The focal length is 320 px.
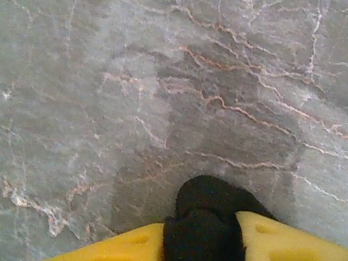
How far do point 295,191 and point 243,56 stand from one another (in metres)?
0.04

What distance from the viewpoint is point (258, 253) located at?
0.225 ft

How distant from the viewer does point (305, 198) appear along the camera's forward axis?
0.09 meters

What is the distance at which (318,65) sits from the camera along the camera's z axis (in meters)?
0.09

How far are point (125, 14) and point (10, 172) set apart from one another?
5.8 cm

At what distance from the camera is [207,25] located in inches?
3.42

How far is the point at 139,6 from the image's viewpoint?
0.09m

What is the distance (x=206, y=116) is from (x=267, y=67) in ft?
0.07

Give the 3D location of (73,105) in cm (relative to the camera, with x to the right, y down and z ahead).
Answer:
(-2.9, -0.7, 9.4)

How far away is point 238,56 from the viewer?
87 millimetres

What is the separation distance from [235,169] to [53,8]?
0.07 metres

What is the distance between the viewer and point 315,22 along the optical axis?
8.4cm

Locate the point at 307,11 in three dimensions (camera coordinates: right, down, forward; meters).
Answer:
(0.037, -0.032, 0.083)

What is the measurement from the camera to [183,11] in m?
0.09
